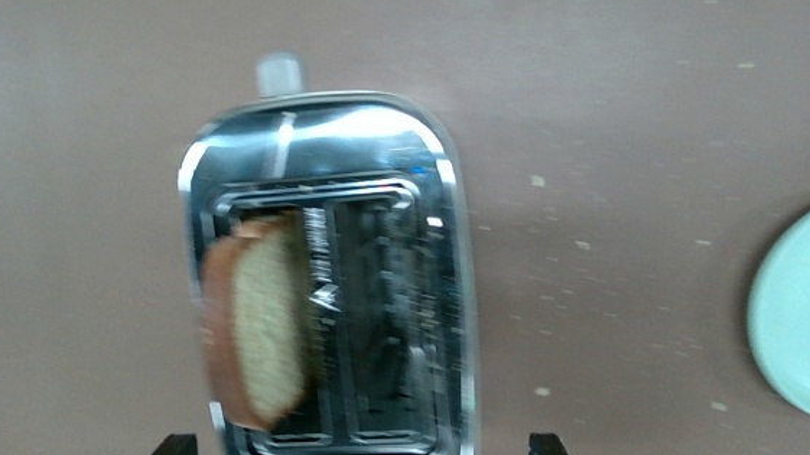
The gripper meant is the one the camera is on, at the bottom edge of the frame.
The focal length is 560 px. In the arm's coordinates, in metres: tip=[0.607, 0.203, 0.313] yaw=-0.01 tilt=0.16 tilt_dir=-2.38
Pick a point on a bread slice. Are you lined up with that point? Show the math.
Bread slice: pixel (256, 328)
Spot straight below the gripper: (410, 297)
Gap right in the picture: about -0.075 m
Gap up in the picture: about -0.007 m
Picture right, in the arm's axes = (cos(yaw), sin(yaw)) = (cos(-0.01), sin(-0.01)) = (1.000, -0.010)
Picture up, in the arm's axes = (-sin(yaw), cos(yaw)) = (0.010, 1.000)
Move = gap right * picture right + gap up * picture up = -0.075 * (1.000, -0.010) + (-0.007) * (0.010, 1.000) = (-0.075, -0.006) m
Goal = tip + move = (0.607, 0.203) + (-0.075, -0.006) = (0.532, 0.197) m
Distance to move = sqrt((-0.075)^2 + (-0.006)^2) = 0.075 m
Lined up (within 0.02 m)? 0.075 >= 0.02, so no
